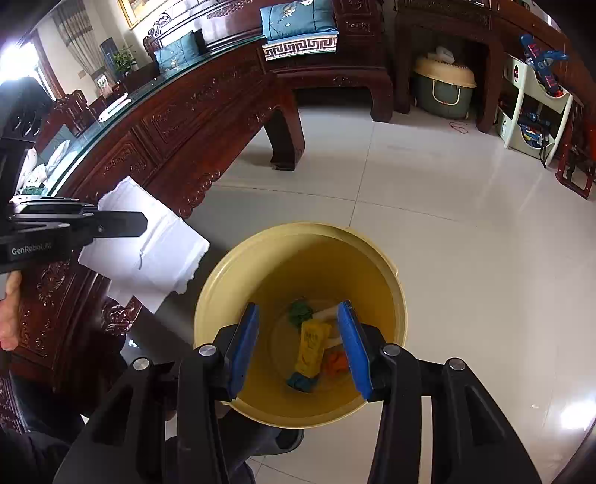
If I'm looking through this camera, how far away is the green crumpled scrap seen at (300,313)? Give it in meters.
0.513 meters
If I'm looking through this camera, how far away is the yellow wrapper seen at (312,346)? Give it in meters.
0.443 meters
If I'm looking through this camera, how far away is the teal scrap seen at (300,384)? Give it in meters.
0.439 meters
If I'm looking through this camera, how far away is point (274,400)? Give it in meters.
0.303 meters
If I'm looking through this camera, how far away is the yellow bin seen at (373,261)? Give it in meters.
0.300 meters
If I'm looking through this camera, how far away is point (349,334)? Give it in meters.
0.090 meters
